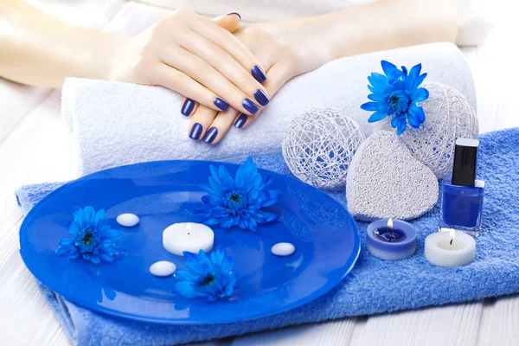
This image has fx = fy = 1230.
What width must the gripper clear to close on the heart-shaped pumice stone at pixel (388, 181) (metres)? I'd estimate 0.08 metres.
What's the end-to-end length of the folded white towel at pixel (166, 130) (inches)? around 14 inches
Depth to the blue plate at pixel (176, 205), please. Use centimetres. Approximately 101 centimetres.
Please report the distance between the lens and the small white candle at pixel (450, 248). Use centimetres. It's roughly 94 centimetres from the lens.
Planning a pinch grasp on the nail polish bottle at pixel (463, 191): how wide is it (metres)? I'd say 0.03 metres.
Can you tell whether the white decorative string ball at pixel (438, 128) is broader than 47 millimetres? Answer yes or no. Yes.
